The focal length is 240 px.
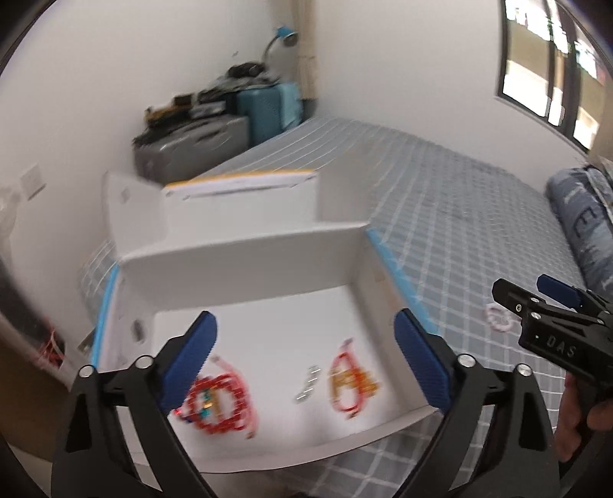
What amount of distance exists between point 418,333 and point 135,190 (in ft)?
1.353

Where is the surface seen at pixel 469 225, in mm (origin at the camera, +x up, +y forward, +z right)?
(78, 574, 490)

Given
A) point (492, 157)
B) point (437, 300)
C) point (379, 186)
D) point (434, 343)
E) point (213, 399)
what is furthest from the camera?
point (492, 157)

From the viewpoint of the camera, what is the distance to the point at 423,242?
492 mm

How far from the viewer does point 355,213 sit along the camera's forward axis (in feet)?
1.099

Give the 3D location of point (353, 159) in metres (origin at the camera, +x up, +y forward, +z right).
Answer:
(0.138, 0.327, 0.073)

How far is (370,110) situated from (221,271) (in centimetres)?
119.4

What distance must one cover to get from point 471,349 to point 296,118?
1231mm

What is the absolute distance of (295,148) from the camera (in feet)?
2.882

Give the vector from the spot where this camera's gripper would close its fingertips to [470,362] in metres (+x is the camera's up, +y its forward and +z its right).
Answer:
(-0.005, -0.068, 0.060)

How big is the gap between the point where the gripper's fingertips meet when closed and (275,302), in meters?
0.225

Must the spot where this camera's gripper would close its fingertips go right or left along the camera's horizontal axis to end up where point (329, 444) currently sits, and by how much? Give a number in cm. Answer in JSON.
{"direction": "right", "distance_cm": 2.6}

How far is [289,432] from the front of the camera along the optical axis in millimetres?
214

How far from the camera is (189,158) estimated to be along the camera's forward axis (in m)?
0.693

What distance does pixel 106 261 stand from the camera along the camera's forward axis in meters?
0.373

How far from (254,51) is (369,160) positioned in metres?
0.904

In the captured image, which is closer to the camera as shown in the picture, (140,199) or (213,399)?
(213,399)

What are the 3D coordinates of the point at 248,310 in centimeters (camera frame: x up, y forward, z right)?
(-8.7, 33.3, -8.3)

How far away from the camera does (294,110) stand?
1068mm

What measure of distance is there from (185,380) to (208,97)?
1067mm

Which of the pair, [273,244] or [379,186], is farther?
[379,186]

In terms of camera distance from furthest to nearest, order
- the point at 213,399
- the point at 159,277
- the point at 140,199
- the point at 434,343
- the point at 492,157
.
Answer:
1. the point at 492,157
2. the point at 140,199
3. the point at 159,277
4. the point at 213,399
5. the point at 434,343

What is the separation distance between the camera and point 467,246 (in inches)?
19.56

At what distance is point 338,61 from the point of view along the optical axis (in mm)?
954

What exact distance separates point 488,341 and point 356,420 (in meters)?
0.265

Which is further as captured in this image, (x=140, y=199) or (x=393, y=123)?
(x=393, y=123)

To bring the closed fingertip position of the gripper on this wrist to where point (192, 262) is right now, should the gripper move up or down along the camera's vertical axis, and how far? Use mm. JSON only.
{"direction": "up", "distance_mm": 22}
